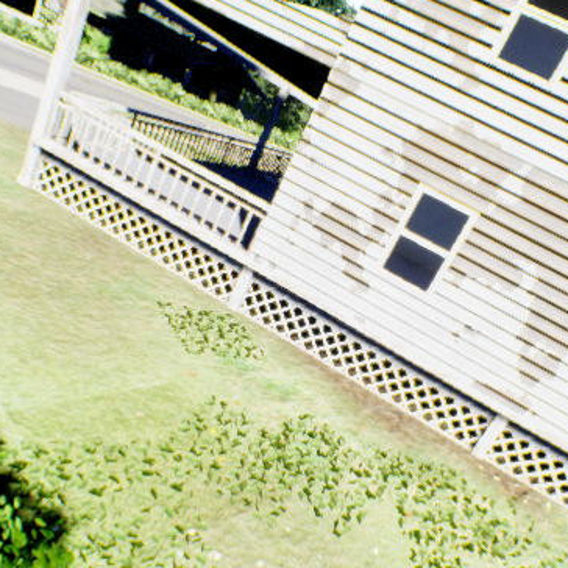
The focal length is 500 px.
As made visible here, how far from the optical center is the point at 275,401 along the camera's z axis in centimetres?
701

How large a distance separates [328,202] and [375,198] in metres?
0.79

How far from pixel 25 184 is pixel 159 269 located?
3395mm

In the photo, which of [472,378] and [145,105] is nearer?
[472,378]

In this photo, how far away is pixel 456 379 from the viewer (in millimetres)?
7954

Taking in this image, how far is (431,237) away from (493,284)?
10133mm

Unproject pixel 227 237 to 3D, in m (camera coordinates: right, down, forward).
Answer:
(-1.00, -0.82, 9.22)

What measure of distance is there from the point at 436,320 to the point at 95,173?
6786mm

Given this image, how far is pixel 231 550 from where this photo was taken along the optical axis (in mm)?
4414

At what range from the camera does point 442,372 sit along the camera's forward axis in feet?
26.2

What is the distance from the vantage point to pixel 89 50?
35475mm

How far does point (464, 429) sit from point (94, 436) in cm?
595

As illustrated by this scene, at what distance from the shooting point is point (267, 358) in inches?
320

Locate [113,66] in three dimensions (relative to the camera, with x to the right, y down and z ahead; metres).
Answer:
(-11.96, -15.36, 37.12)

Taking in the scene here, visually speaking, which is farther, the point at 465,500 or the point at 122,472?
the point at 465,500

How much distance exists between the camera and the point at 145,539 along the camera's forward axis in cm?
417

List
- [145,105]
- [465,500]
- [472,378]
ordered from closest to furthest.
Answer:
1. [465,500]
2. [472,378]
3. [145,105]

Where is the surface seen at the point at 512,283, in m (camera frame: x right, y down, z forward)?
(3.56, 0.00, 7.52)

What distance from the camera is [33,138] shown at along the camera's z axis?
33.2ft

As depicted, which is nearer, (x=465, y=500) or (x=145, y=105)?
(x=465, y=500)

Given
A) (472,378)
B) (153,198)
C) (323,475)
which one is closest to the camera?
(323,475)

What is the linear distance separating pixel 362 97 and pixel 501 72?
2.05 meters

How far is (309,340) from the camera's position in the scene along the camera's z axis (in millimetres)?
9532
